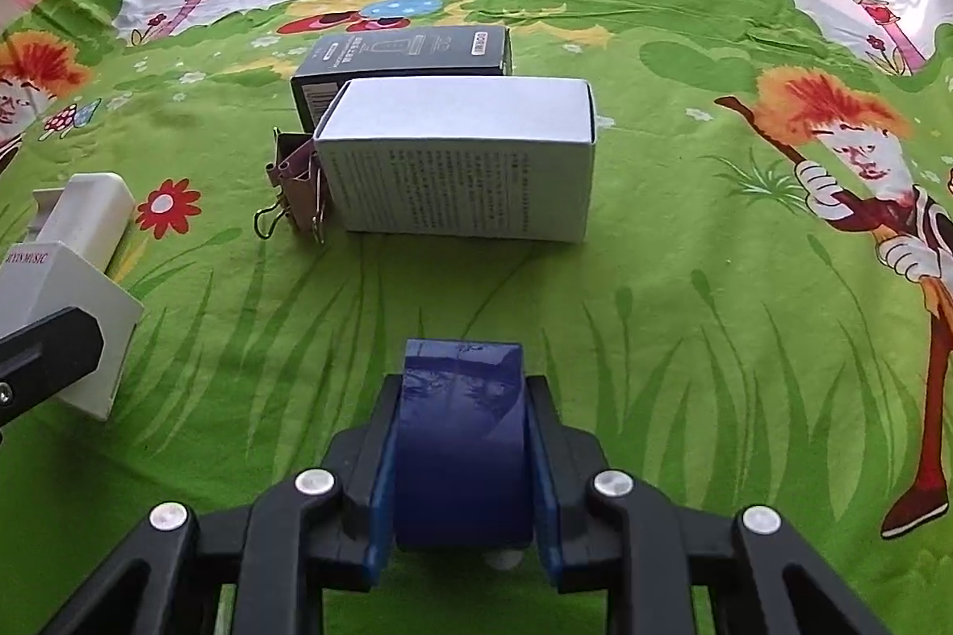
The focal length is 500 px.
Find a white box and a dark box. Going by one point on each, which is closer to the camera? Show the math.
White box: pixel (466, 156), depth ≈ 13.8 cm
Dark box: pixel (420, 50), depth ≈ 17.6 cm
Comparison: 13.8 < 17.6
Closer to the camera: white box
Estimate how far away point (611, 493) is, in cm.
7.4
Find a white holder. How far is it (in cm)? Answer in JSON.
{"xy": [53, 272], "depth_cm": 10.0}
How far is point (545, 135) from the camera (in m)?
0.131
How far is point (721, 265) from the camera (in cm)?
15.4
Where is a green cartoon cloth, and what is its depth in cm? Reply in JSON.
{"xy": [829, 301], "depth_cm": 14.0}
